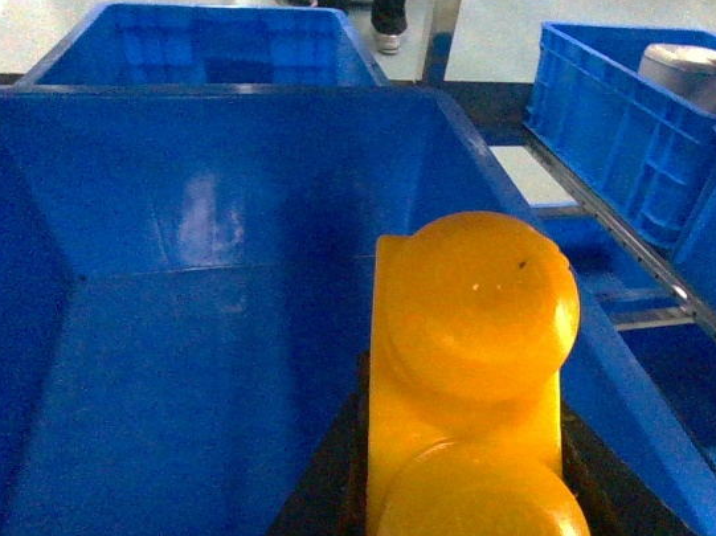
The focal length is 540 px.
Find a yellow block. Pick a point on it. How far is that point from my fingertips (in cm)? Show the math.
Where the fingertips would meet: pixel (453, 417), depth: about 10.0 cm
Yellow block: pixel (474, 518), depth: about 6.4 cm
Forward = object depth - fingertip depth = 6.4 - 10.0 = -3.6 cm
Right of the fingertips: about -0.1 cm
Down from the fingertips: about 0.4 cm
Total distance = sqrt(forward^2 + right^2 + down^2) = sqrt((-3.6)^2 + (-0.1)^2 + 0.4^2) = 3.6 cm
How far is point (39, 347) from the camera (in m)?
0.40
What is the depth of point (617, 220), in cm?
71.6
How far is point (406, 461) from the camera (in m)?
0.07
